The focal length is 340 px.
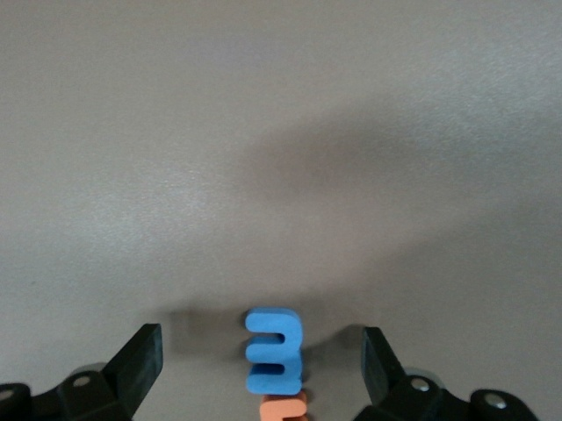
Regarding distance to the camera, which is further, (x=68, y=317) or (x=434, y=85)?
(x=68, y=317)

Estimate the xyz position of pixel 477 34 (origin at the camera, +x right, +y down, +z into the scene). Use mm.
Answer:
(77, -72, 134)

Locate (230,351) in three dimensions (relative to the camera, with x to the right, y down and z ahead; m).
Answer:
(-0.024, 0.062, 0.154)

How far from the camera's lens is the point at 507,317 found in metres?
0.145

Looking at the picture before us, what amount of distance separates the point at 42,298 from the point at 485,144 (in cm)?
20.8

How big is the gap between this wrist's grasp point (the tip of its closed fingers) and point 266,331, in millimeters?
22

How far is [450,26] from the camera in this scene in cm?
13.5

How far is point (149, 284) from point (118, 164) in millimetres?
55

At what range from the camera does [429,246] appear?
144mm

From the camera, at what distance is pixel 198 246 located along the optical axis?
0.150m

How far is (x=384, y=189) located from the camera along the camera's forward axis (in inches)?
5.62

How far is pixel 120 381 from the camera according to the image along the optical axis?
0.377 ft

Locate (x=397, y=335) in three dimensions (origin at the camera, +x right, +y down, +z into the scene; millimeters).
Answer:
(50, 53, 149)

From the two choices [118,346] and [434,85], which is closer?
[434,85]

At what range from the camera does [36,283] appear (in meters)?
0.157

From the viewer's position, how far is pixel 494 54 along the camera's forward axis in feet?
0.442

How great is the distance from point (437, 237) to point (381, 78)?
7.0 centimetres

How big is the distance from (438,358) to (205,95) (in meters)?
0.152

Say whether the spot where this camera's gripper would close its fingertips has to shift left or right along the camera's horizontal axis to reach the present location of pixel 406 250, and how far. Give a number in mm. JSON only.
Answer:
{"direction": "right", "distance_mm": 62}

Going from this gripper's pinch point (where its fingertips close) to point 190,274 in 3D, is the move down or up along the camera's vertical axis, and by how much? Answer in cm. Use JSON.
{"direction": "up", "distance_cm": 3.5}

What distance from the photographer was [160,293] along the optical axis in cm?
15.3

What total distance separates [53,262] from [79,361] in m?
0.049

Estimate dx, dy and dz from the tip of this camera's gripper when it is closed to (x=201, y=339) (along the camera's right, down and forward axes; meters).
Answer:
(-0.027, -0.005, -0.010)

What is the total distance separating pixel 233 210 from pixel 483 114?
0.111 meters
